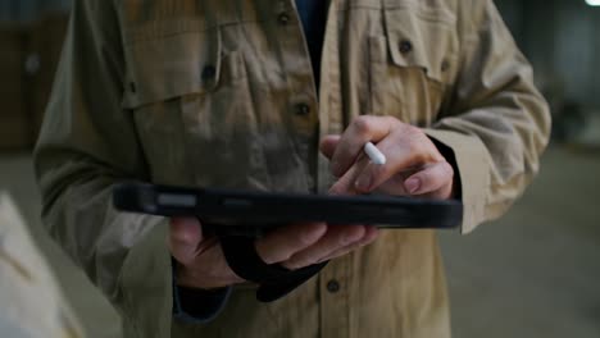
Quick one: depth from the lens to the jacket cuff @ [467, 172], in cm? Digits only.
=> 91.0
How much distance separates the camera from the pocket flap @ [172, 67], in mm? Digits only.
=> 955
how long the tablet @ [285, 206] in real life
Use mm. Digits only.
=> 242
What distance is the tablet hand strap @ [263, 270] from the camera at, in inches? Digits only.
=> 32.5
